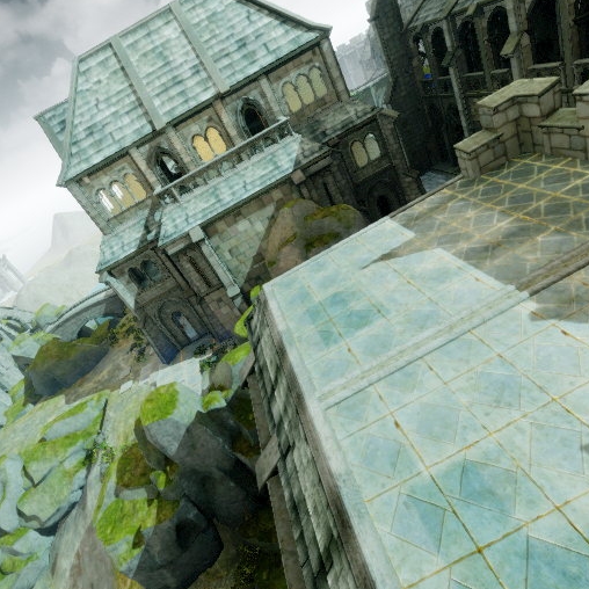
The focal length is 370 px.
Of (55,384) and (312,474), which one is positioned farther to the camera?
(55,384)

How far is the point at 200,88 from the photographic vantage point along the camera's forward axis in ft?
71.5

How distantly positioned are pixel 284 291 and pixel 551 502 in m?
7.39

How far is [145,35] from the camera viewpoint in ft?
73.3

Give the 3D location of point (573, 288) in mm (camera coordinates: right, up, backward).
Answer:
(4744, 140, -6585)

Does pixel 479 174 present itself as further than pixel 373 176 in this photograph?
No

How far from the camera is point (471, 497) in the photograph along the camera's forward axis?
192 inches

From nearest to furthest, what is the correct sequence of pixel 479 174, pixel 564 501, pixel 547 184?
pixel 564 501 < pixel 547 184 < pixel 479 174

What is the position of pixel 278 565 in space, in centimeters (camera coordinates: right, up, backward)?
(-73, -1166, -1685)

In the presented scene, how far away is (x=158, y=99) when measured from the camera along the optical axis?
21904mm

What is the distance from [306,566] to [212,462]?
11.2 metres

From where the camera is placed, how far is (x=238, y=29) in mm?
22010

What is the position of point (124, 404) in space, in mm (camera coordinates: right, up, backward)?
(-12214, -7744, -26519)

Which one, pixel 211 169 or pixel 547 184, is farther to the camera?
pixel 211 169

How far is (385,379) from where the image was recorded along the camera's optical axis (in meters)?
6.81

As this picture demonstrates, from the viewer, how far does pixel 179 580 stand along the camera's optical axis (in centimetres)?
1756

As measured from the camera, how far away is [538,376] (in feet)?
18.6

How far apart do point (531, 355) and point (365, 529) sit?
3569 millimetres

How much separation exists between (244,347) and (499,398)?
13212 mm

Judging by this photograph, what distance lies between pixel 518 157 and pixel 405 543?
10515 mm

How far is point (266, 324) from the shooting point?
10.6m

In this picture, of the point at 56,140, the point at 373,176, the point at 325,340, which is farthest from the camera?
the point at 56,140

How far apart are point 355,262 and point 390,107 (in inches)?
1106
